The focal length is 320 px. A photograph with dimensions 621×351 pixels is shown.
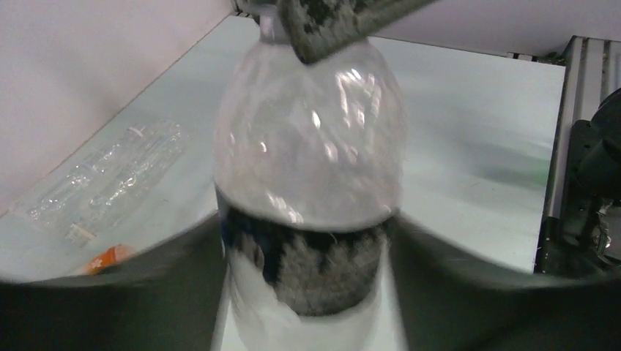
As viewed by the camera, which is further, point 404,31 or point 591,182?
point 404,31

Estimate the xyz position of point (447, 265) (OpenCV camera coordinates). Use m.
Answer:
(0.034, 0.023, 0.080)

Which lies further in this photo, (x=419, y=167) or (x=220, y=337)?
(x=419, y=167)

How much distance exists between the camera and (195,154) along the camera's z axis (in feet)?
1.663

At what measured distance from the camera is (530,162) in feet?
1.363

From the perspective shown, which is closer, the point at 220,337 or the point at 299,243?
the point at 299,243

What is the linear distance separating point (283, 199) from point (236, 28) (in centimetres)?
76.2

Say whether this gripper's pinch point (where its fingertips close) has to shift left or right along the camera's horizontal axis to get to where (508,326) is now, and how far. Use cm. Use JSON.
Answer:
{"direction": "right", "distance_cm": 3.7}

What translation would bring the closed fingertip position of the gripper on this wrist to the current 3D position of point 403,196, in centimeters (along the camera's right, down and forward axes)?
(12.1, 0.9, 26.2)

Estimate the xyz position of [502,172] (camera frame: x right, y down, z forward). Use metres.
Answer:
(0.250, -0.004, 0.411)

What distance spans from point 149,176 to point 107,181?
0.054 m

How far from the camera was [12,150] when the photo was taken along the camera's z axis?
0.494 m

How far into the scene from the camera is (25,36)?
0.469 meters

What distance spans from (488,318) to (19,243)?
0.610 meters

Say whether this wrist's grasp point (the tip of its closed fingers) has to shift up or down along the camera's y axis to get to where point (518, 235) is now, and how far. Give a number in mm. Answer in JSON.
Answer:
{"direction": "down", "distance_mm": 51}

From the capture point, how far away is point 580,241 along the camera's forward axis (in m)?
0.340

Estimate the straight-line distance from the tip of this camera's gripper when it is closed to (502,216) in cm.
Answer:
32.7

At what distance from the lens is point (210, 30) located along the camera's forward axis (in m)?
0.763

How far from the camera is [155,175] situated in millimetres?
476

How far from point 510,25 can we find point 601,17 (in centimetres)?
12.4

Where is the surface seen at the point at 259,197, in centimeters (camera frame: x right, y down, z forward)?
(-1.3, 0.5, 7.9)

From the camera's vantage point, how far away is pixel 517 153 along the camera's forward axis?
42.6 centimetres

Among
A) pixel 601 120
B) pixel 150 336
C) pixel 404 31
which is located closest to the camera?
pixel 150 336

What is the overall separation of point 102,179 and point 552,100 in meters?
0.671

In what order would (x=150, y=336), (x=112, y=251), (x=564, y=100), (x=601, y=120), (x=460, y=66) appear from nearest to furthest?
(x=150, y=336), (x=601, y=120), (x=112, y=251), (x=564, y=100), (x=460, y=66)

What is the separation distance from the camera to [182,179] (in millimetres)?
480

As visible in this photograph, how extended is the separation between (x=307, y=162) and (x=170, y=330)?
5.9cm
